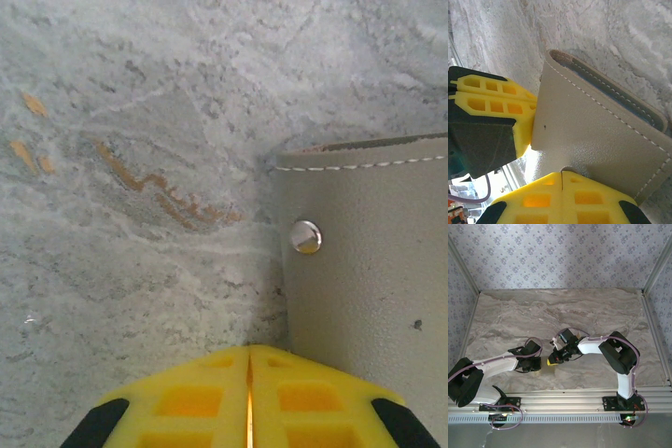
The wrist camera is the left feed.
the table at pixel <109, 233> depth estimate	3.1 in
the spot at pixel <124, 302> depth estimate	3.2 in
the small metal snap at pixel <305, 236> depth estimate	2.7 in
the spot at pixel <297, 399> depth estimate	2.7 in
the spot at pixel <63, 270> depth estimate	3.1 in
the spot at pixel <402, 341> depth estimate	2.8 in
